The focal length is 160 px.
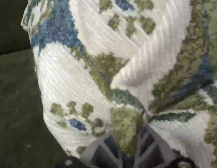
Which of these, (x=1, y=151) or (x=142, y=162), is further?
(x=1, y=151)

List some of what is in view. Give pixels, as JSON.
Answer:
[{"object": "cushion", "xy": [143, 24]}]

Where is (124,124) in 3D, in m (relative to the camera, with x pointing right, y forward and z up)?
(0.009, 0.095, -0.024)

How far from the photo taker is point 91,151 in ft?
0.290

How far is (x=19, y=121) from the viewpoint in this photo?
17.8 cm

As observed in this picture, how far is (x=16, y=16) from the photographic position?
0.462 m

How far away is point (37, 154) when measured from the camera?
0.141m

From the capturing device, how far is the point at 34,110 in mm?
194

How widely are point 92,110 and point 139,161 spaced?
0.039 meters

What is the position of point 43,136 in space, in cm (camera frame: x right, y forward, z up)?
(-6.4, 15.8, -5.1)

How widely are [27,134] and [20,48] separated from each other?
0.419 metres

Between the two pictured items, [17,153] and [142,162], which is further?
[17,153]

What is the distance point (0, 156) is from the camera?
0.140m

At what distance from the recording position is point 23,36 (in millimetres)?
485

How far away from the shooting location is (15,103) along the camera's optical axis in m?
0.206

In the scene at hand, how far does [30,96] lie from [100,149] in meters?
0.163

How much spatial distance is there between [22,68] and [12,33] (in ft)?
0.789
